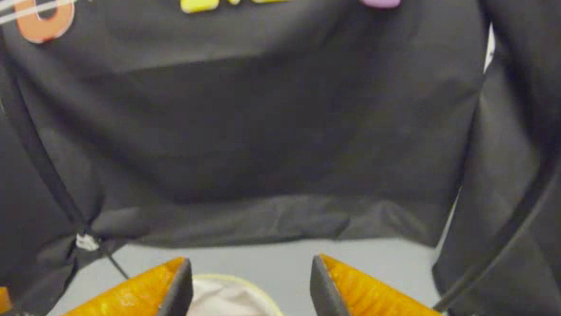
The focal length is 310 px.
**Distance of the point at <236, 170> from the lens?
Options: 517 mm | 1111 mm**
1111 mm

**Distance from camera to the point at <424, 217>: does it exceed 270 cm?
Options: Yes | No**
No

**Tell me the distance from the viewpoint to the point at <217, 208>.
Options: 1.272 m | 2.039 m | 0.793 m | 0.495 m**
1.272 m

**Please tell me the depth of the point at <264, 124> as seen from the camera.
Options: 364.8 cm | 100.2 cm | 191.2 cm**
100.2 cm

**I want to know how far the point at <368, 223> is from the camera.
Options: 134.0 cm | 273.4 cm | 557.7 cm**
134.0 cm

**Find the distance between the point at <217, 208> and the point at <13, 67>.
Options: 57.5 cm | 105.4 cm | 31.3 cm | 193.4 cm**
105.4 cm

